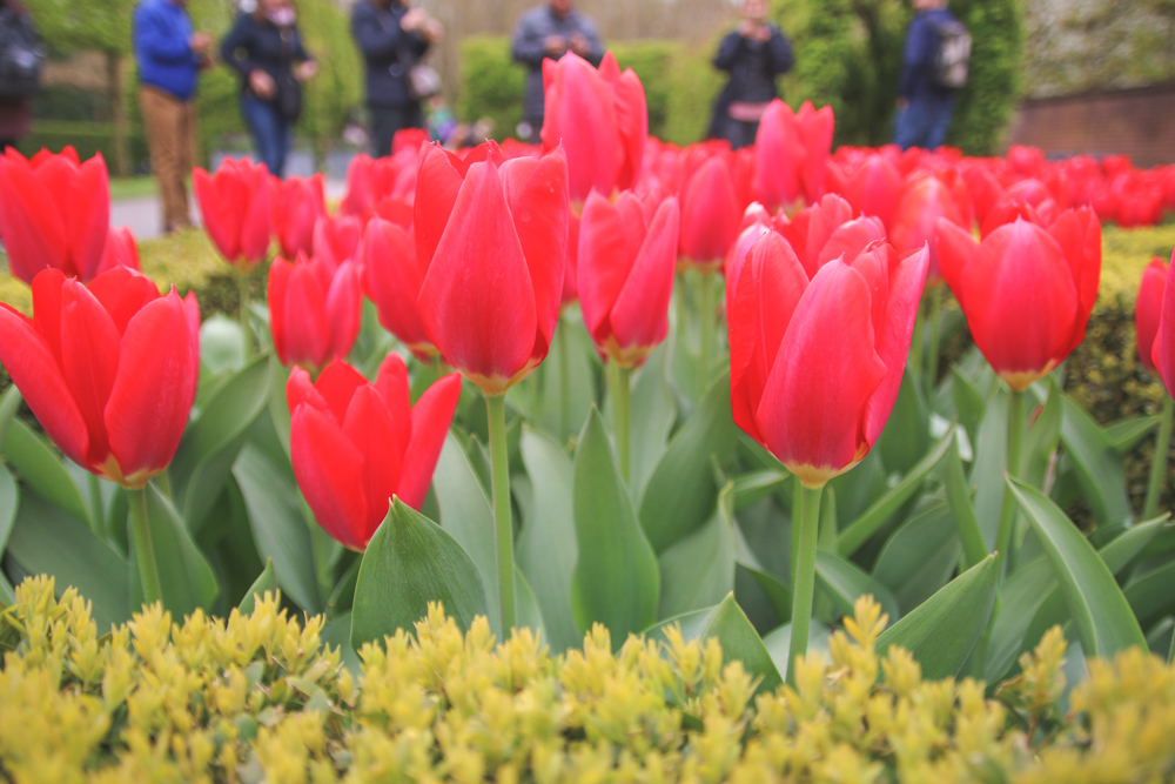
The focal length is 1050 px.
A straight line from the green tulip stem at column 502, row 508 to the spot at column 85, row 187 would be 11 in long.
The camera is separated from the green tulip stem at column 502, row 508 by 13 in.
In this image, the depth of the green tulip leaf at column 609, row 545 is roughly 16 in.
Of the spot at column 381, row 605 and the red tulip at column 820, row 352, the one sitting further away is the spot at column 381, row 605.
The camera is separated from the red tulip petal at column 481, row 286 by 12 in.
